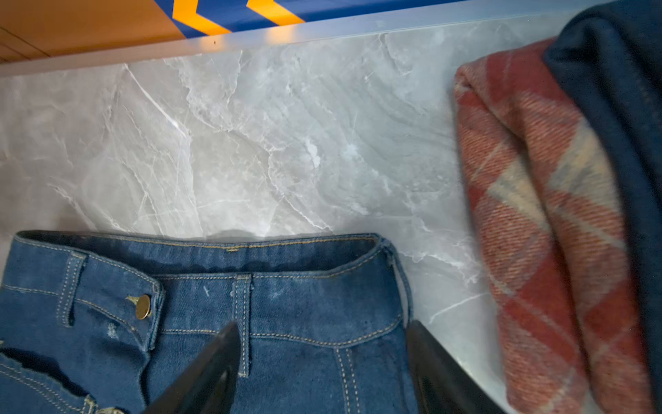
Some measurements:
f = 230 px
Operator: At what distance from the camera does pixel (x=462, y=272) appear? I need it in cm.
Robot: Roughly 15.7 cm
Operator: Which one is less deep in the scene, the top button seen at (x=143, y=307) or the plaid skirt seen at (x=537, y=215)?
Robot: The plaid skirt
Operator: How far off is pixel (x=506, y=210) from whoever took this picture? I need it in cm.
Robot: Roughly 13.8 cm
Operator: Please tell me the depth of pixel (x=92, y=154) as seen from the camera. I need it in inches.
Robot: Roughly 9.2 in
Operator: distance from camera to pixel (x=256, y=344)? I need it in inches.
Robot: Roughly 6.3 in
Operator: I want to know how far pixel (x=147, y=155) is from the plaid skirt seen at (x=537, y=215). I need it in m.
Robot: Roughly 0.307 m
